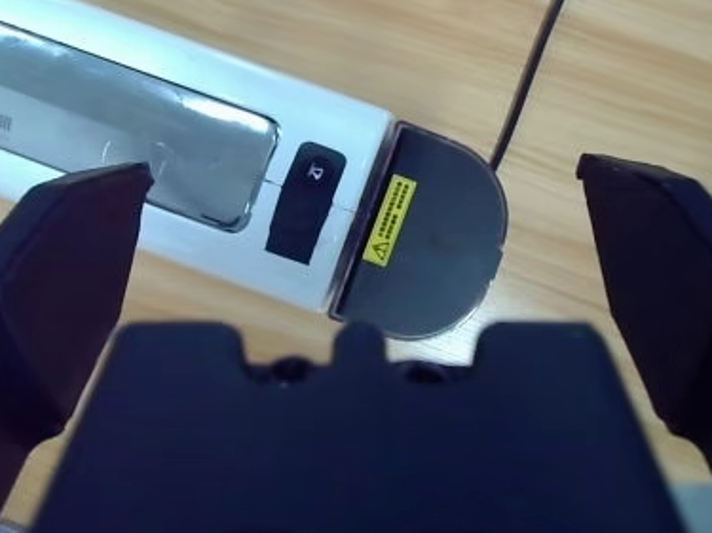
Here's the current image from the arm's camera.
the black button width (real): 1.9 cm
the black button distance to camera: 22.5 cm
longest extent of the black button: 4.8 cm
